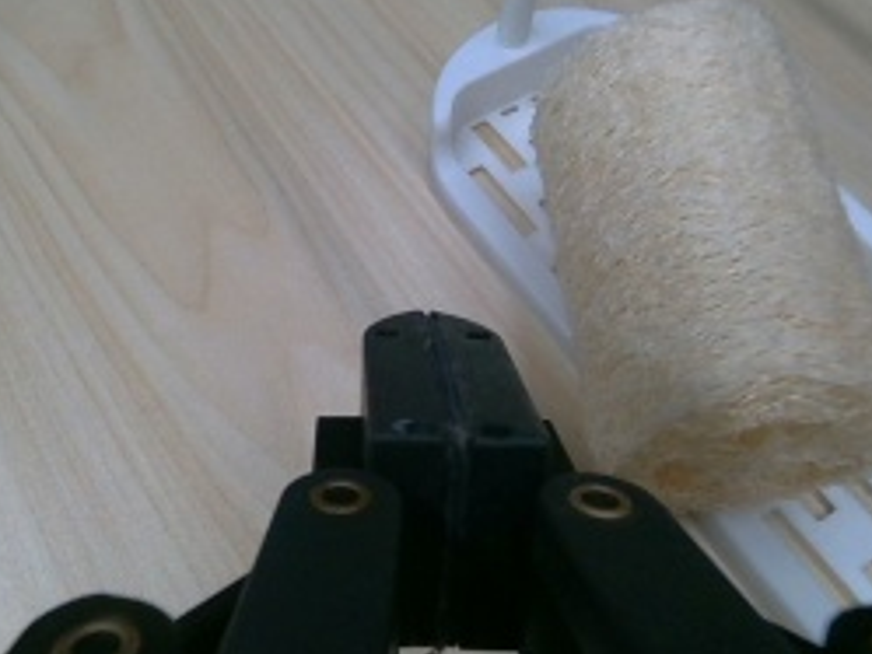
[request] Drag the pale tan loofah roll horizontally toward the nearest side edge of the frame. Which of its sides is at the front, right or left?
[reply] Right.
[request] Measured horizontally, which side edge of the photo is a longer distance from the pale tan loofah roll: right or left?
[reply] Left.
